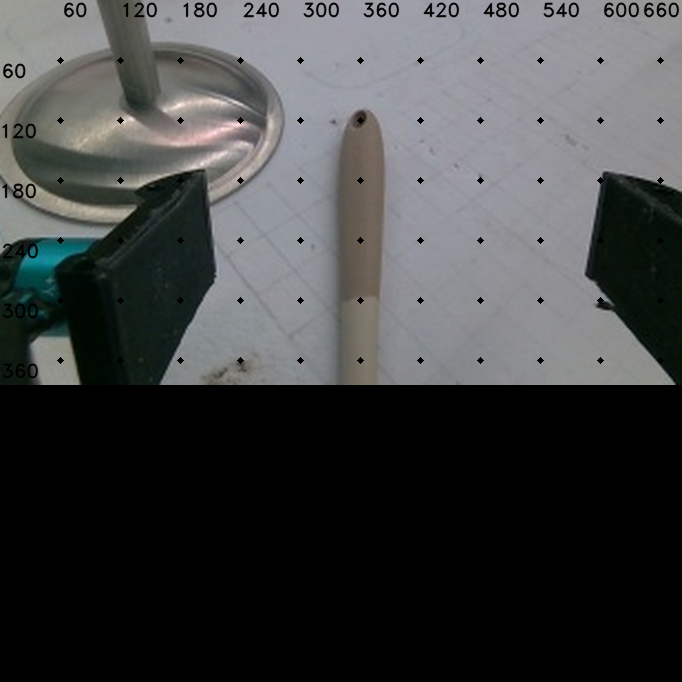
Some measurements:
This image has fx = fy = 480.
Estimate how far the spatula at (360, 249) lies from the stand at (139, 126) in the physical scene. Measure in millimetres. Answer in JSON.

{"estimate_mm": 133}

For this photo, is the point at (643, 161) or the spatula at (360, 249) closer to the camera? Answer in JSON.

{"estimate": "spatula at (360, 249)"}

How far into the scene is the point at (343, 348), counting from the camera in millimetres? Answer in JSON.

{"estimate_mm": 191}

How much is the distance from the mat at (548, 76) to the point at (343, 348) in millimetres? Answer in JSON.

{"estimate_mm": 253}

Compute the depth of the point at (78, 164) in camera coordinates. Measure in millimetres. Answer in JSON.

{"estimate_mm": 233}

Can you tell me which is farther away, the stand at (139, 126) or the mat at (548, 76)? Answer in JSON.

{"estimate": "mat"}

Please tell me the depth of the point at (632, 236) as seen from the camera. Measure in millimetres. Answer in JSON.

{"estimate_mm": 85}

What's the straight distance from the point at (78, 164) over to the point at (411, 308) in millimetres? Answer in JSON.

{"estimate_mm": 171}

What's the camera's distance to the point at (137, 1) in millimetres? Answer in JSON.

{"estimate_mm": 214}

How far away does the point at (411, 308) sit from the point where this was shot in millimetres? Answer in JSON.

{"estimate_mm": 207}

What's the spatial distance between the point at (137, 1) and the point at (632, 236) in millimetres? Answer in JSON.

{"estimate_mm": 215}

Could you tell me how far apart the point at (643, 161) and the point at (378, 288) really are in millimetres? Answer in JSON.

{"estimate_mm": 194}

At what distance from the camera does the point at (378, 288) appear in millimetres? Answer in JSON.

{"estimate_mm": 208}

